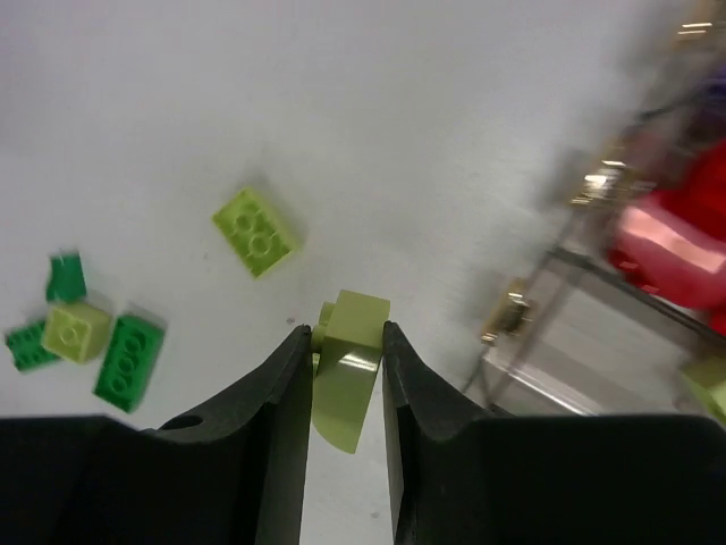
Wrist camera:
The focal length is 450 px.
- Guess how far the surface at column 196, row 523 is from the lens.
- About 0.052 m.
- Report the point-to-point distance between the surface at column 264, row 335 and the surface at column 597, row 521.
- About 0.279 m.
- Please determine how far apart the surface at column 140, row 114 and the surface at column 196, row 523 are.
- About 0.296 m.
- Distance of the surface at column 523, row 103 relative to the surface at column 370, row 275?
- About 0.131 m.
- From where this photo was taken, how far away is the surface at column 370, row 275?
- About 0.277 m.
- Which one is closer to the lens, the surface at column 597, row 521 or the surface at column 264, row 335, in this image?
- The surface at column 597, row 521.
